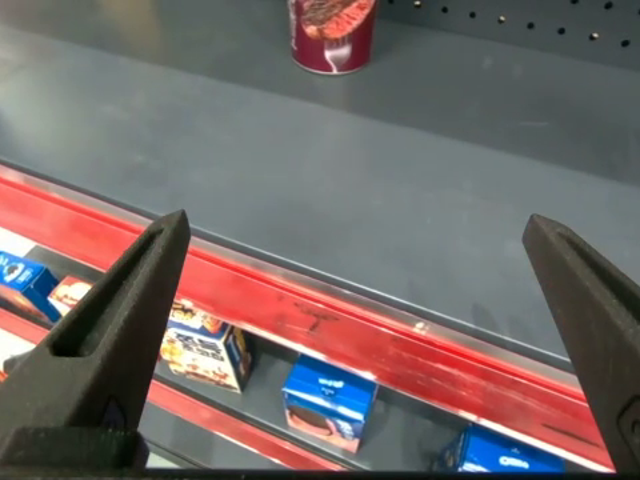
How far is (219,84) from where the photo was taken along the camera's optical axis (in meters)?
0.37

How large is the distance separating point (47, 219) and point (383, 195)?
25.2cm

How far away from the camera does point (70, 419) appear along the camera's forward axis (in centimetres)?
6.5

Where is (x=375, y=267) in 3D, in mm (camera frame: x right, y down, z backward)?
(32, 16, -256)

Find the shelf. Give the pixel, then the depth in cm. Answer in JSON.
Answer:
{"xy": [438, 172], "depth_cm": 30.4}

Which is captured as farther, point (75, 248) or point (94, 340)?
point (75, 248)

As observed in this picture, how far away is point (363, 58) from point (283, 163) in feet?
0.45

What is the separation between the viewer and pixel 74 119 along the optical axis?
340 mm

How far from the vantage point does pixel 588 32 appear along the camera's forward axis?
384mm

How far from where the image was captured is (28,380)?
0.07 meters

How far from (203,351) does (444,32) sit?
456 millimetres

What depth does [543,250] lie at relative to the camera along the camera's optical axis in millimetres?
112

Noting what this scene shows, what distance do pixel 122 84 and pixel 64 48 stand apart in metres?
0.09

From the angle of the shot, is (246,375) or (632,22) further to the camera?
(246,375)

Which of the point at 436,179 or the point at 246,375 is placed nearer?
the point at 436,179

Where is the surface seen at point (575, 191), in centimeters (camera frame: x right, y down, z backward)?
(17.5, -3.4, -29.5)

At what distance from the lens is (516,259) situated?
0.847ft

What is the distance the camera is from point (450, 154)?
31.6 centimetres
